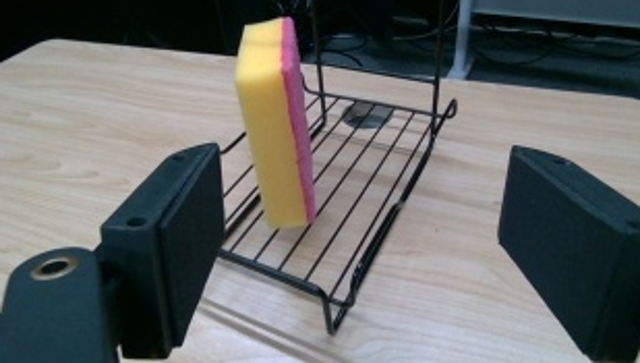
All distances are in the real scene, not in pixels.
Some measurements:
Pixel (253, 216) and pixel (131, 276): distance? 28.3 centimetres
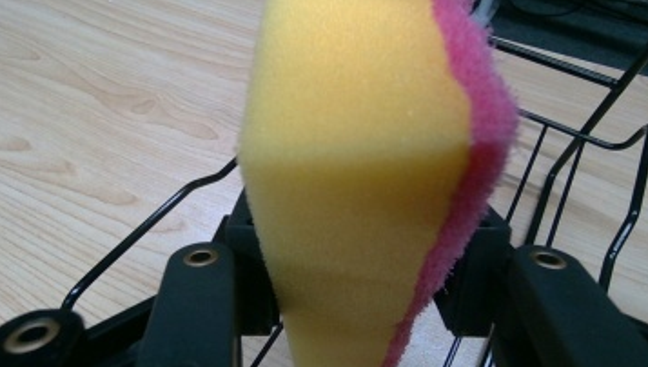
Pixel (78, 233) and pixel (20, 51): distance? 18.2 centimetres
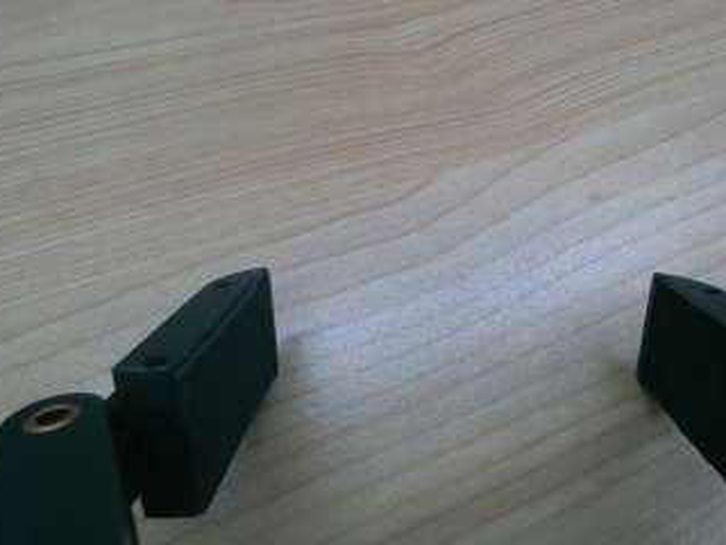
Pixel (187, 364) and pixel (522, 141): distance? 11.1 centimetres
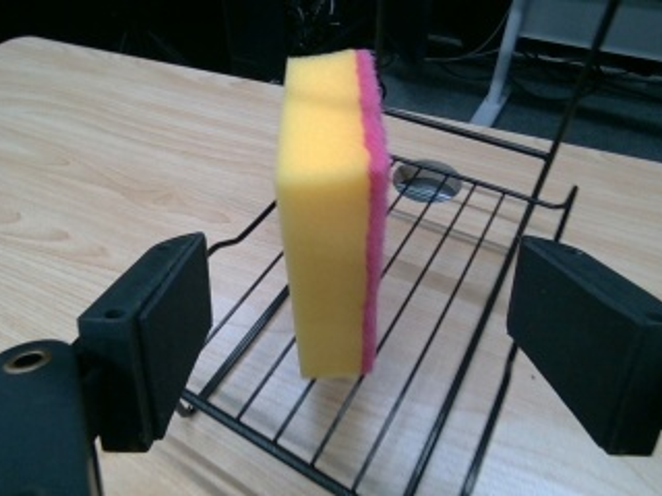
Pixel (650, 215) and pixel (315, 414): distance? 25.5 centimetres
